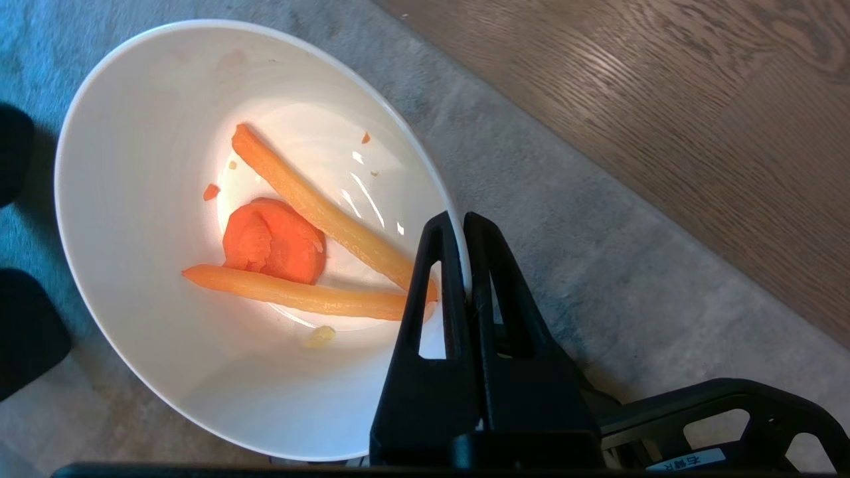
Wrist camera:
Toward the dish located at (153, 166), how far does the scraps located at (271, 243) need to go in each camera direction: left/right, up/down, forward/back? left: 34 mm; up: 25 mm; back: 13 mm
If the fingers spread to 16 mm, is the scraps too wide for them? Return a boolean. true
